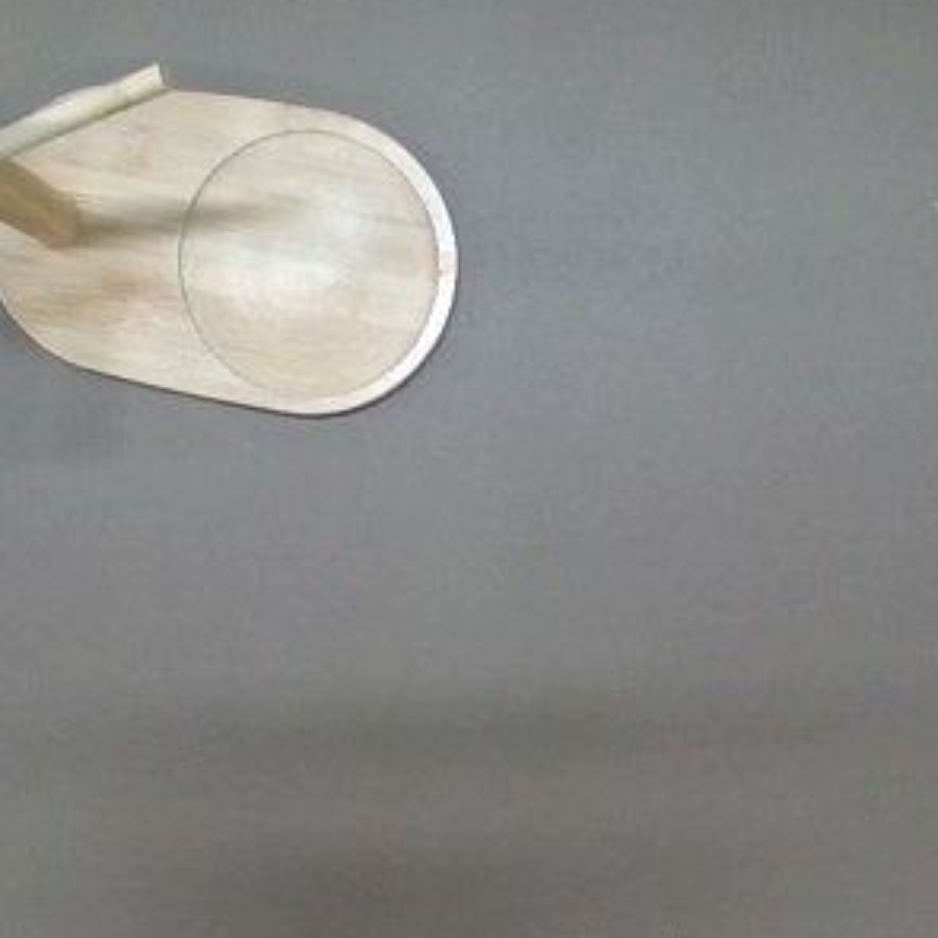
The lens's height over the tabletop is 0.597 metres.
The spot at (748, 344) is 0.000 metres above the tabletop.
